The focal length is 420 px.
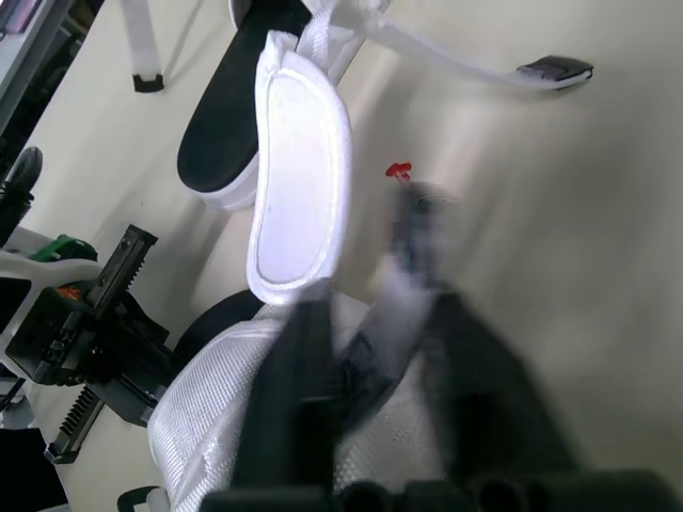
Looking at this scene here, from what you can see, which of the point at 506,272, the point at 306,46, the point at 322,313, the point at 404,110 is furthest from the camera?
the point at 404,110

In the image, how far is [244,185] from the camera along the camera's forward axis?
0.227 m

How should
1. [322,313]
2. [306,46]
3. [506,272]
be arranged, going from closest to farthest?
[322,313], [306,46], [506,272]

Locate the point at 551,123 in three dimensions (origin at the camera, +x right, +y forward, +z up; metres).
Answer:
(0.083, 0.167, 0.055)

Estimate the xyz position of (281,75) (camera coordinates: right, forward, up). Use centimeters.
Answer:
(-1.9, 12.5, 5.6)

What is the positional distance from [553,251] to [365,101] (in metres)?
0.133

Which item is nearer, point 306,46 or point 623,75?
point 306,46

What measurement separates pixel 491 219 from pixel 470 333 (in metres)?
0.102

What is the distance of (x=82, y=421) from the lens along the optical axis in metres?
0.205

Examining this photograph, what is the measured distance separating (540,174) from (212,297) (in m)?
0.181

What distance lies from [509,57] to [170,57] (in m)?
0.303

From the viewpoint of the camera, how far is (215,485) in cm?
9.9

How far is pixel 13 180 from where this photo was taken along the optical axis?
160 mm

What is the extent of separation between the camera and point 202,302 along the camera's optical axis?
0.805 feet

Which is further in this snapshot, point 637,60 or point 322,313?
point 637,60

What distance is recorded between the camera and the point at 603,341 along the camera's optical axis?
12.9cm

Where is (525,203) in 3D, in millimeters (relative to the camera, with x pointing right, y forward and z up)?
(70, 160, 22)

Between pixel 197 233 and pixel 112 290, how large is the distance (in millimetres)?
83

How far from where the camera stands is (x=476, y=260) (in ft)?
0.530

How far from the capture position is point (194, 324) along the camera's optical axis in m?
0.214

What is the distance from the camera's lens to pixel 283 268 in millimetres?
125

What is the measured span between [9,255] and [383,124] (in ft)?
0.587
